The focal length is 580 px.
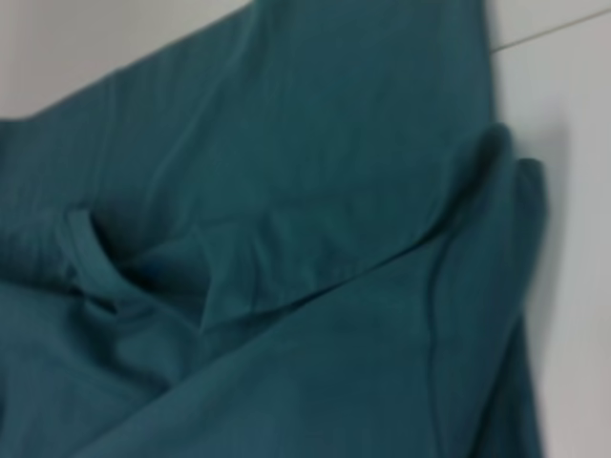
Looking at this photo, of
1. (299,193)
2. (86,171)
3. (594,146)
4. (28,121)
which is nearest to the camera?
(594,146)

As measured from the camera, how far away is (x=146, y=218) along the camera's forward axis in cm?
45.2

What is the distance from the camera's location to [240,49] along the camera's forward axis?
478 mm

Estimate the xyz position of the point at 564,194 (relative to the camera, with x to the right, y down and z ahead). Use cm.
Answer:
(12.1, -1.8, 27.8)

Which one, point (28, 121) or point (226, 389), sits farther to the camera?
point (28, 121)

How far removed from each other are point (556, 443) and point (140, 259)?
30.3 centimetres

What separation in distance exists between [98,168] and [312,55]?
0.742ft

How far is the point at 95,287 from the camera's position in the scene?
0.45 metres

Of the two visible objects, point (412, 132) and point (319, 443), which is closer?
point (319, 443)

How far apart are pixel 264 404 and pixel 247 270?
90 millimetres

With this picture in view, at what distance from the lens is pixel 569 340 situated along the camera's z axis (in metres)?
0.25

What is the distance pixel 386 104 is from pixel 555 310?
0.17m

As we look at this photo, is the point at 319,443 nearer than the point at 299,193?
Yes

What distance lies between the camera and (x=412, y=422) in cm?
26.4

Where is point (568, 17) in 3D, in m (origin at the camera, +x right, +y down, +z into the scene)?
(0.139, -0.116, 0.316)

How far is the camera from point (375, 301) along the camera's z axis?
308mm

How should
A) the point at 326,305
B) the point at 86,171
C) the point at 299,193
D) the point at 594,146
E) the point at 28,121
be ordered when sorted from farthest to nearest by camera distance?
the point at 28,121
the point at 86,171
the point at 299,193
the point at 326,305
the point at 594,146

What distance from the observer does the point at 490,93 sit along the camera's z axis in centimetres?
32.5

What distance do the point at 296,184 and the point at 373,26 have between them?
0.12m

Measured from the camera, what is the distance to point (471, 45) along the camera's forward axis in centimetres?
34.5

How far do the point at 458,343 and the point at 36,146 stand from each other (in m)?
0.50

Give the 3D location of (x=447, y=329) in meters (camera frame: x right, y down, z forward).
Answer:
(0.064, 0.046, 0.273)

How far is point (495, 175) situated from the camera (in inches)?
11.67
